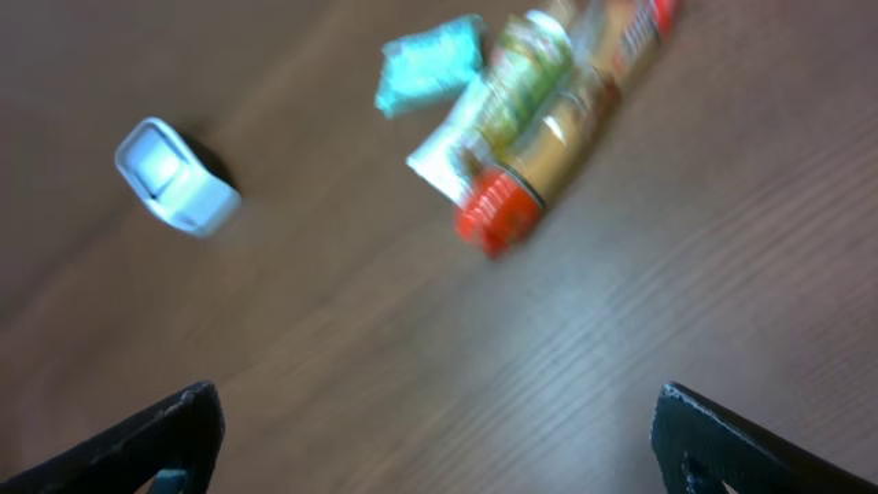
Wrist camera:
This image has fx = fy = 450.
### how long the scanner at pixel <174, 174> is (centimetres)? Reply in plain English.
The maximum extent of the scanner at pixel <174, 174> is roughly 15.6 centimetres.

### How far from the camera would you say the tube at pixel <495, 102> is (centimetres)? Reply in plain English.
Measured from the camera, the tube at pixel <495, 102> is 36.1 centimetres away.

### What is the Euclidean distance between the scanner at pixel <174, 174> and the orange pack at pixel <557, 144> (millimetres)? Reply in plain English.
The real-world distance between the scanner at pixel <174, 174> and the orange pack at pixel <557, 144> is approximately 467 millimetres.

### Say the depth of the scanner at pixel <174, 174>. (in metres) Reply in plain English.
Measured from the camera, the scanner at pixel <174, 174> is 0.554 metres away.

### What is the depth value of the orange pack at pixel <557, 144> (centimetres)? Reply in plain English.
The camera is separated from the orange pack at pixel <557, 144> by 36.5 centimetres.

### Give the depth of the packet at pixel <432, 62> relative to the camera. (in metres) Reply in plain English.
In camera coordinates, the packet at pixel <432, 62> has a depth of 0.479 metres.

